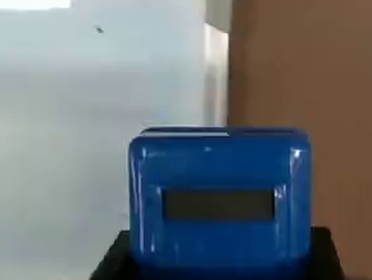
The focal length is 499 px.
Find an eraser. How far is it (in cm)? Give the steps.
Position in the image: (218, 205)
Edges: (132, 252), (308, 252)
Size in pixels = 308 - 132 = 176 px
Actual size: about 4.7 cm
Distance = focal length * actual size / size in pixels = 499 * 4.7 / 176 = 13.3 cm
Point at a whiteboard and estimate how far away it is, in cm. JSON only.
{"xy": [23, 134], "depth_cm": 36.1}
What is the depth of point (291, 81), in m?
0.353
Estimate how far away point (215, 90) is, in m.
0.351
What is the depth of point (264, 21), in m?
0.351
